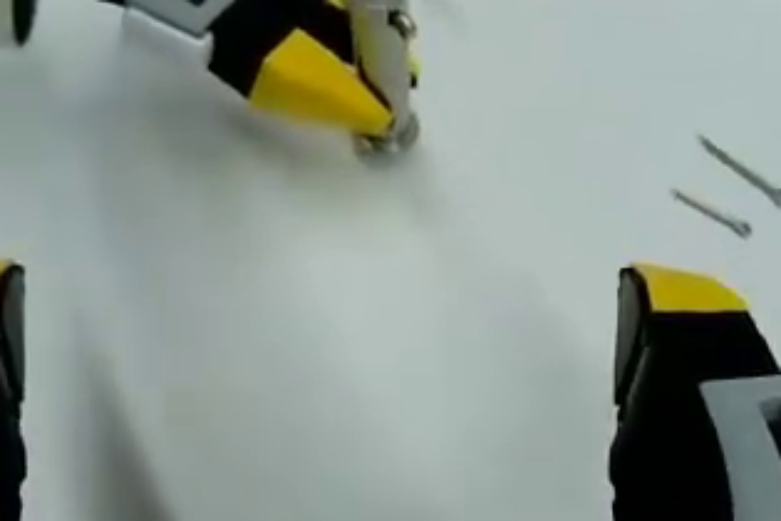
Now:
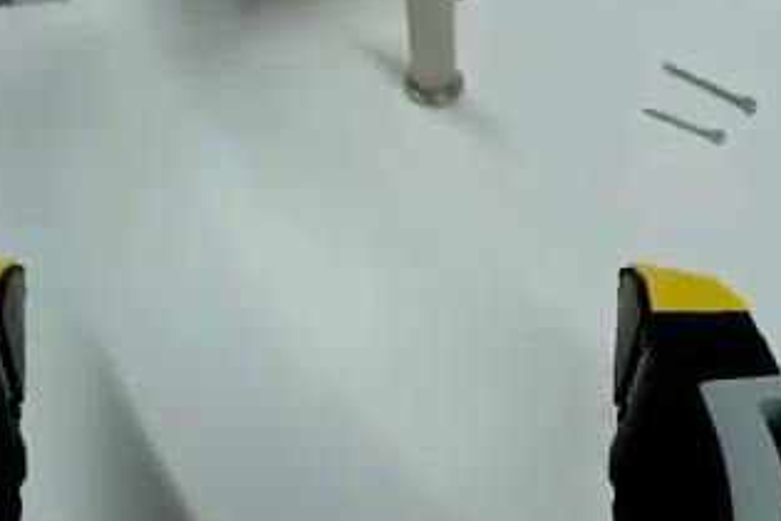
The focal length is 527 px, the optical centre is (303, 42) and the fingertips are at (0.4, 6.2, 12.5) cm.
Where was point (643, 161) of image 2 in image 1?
[665, 237]
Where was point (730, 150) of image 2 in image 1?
[755, 243]
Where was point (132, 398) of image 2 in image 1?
[123, 390]
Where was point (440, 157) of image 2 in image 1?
[450, 203]
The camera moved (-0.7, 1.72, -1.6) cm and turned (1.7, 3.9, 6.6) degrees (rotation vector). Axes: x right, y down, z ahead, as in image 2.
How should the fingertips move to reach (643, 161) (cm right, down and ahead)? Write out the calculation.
In image 1: (665, 237)
Lens distortion: too large to triangulate
Depth by eye ≈ 17.3 cm
Right of the camera ≈ 13.4 cm
Down from the camera ≈ 4.7 cm
Offset = (right, down, depth) - fingertips = (13.4, 4.7, 17.3) - (0.4, 6.2, 12.5) = (13.0, -1.5, 4.8) cm
Between the fingers? no
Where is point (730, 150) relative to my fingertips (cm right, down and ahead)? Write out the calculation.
In image 1: (755, 243)
Lens distortion: too large to triangulate
Depth by eye ≈ 16.2 cm
Right of the camera ≈ 17.7 cm
Down from the camera ≈ 4.5 cm
Offset = (right, down, depth) - fingertips = (17.7, 4.5, 16.2) - (0.4, 6.2, 12.5) = (17.3, -1.7, 3.7) cm
Between the fingers? no
